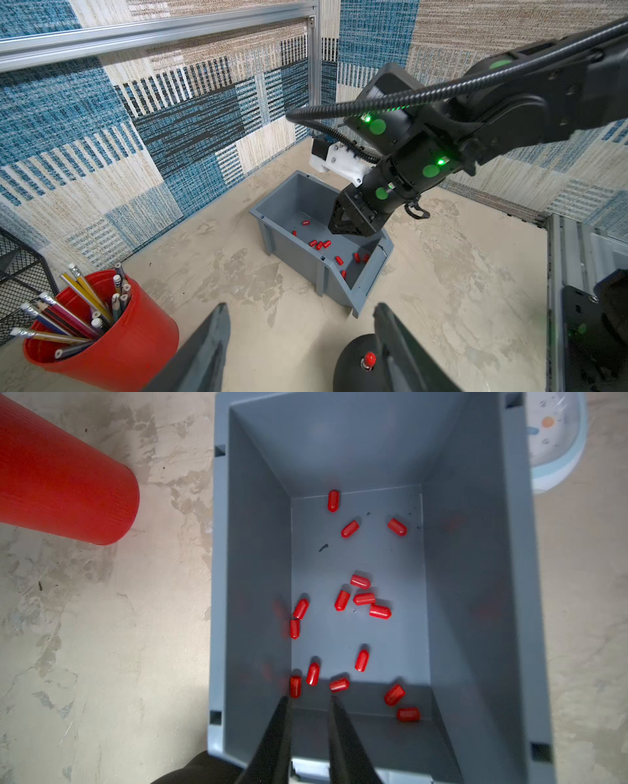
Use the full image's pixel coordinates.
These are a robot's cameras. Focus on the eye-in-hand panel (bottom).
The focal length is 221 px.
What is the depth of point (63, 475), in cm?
21.5
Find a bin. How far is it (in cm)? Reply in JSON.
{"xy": [258, 562], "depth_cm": 16.2}
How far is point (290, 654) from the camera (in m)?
0.23
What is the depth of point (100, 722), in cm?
27.6
